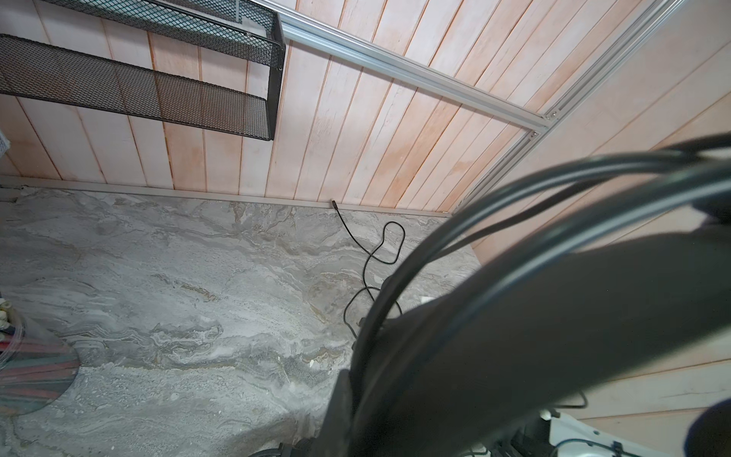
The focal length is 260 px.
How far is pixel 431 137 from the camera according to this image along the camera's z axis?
0.70 metres

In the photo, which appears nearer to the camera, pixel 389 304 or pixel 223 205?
pixel 389 304

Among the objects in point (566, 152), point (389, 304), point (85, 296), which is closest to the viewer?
point (389, 304)

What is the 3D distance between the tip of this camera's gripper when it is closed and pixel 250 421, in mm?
425

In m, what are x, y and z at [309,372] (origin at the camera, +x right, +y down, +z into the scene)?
(-0.090, 0.240, 0.483)

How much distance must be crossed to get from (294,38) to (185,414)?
0.57m

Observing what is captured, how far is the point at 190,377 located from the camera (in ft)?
1.35

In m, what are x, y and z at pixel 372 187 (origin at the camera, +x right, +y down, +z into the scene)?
(0.044, -0.136, 0.785)

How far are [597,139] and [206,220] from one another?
37.78 inches

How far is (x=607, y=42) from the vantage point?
0.59m

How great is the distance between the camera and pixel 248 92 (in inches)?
19.36

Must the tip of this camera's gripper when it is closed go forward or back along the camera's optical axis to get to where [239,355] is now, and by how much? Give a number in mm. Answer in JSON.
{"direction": "forward", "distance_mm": 359}

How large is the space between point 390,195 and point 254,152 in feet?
1.39

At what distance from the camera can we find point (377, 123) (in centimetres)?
61.9

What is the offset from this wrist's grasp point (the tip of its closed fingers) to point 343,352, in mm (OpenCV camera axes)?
(-29, 173, 432)

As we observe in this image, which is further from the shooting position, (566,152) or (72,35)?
(566,152)

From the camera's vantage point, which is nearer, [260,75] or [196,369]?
[196,369]

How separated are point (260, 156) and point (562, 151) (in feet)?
2.63

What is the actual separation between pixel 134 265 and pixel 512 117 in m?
0.89

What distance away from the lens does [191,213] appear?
56.4cm

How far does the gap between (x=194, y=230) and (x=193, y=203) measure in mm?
71

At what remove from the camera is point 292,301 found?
544 millimetres

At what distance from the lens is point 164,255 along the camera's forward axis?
0.50 meters

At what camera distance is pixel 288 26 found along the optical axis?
1.299 feet

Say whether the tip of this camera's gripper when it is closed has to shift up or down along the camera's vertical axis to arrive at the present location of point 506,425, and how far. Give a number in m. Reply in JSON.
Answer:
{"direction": "up", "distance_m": 0.020}

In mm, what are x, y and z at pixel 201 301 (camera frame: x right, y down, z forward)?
(-289, 114, 477)

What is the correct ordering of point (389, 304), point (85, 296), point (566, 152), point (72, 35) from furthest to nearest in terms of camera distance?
point (566, 152) → point (85, 296) → point (72, 35) → point (389, 304)
